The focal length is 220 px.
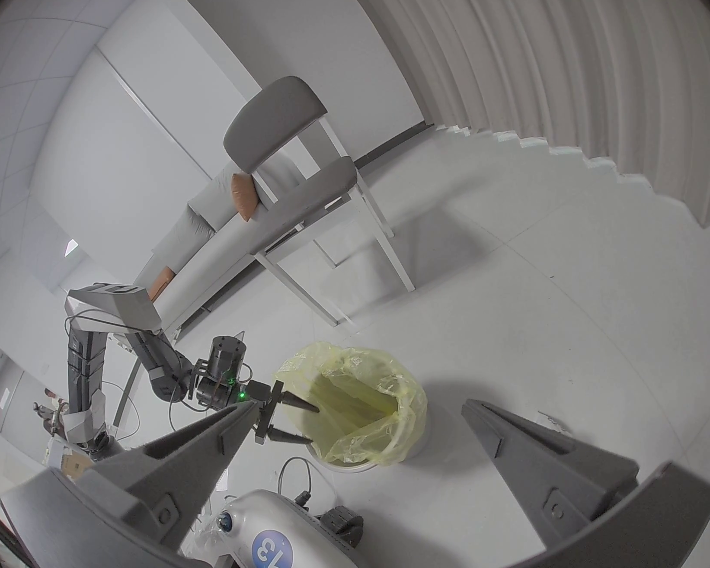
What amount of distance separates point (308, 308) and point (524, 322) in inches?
34.36

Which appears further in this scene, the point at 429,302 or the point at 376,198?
the point at 376,198

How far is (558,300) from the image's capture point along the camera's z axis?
46.0 cm

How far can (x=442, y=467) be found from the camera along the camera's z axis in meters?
0.385

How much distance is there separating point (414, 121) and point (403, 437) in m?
2.480

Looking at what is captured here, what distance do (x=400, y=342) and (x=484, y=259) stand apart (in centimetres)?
39.5

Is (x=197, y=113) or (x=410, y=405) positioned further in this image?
(x=197, y=113)

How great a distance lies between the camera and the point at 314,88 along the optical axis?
1.562 meters

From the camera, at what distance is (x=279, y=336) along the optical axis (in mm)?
1035

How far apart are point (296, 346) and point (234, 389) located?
24.59 inches

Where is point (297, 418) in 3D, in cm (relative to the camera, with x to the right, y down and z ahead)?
(-10.8, 24.8, 36.7)

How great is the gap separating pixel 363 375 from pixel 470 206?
0.862 m

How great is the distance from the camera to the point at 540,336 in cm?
44.0

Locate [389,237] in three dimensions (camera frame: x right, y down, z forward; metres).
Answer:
(0.164, -0.222, 1.053)

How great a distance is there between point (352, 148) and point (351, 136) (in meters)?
0.118

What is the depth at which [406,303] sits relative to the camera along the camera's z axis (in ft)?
2.467

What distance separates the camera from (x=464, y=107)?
50.04 inches

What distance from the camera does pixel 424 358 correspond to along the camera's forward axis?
0.590 meters

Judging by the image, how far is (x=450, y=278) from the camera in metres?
0.714

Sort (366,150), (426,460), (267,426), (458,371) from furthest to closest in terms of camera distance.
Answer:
(366,150) → (458,371) → (426,460) → (267,426)

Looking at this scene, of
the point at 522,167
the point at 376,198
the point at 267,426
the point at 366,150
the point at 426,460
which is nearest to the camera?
the point at 267,426

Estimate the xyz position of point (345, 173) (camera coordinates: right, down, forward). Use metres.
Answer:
(-0.026, -0.293, 0.561)
